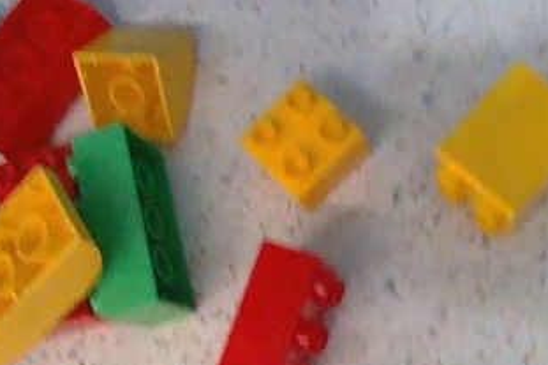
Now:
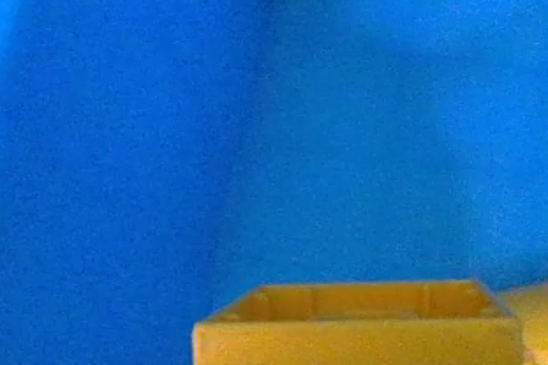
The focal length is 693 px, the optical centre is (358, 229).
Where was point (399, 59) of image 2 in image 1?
out of view
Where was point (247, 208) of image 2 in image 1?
out of view
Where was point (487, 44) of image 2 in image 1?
out of view
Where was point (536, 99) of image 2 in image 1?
out of view
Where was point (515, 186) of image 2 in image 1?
out of view
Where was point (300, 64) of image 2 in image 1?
out of view
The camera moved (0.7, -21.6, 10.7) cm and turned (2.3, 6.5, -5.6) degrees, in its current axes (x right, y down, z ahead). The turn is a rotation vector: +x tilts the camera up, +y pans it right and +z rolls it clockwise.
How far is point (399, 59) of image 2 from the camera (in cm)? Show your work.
Match in image 1: out of view, so can't triangulate
Depth by eye: about 20.2 cm
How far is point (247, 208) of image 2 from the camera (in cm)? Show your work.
Match in image 1: out of view, so can't triangulate
Depth by eye: about 19.1 cm
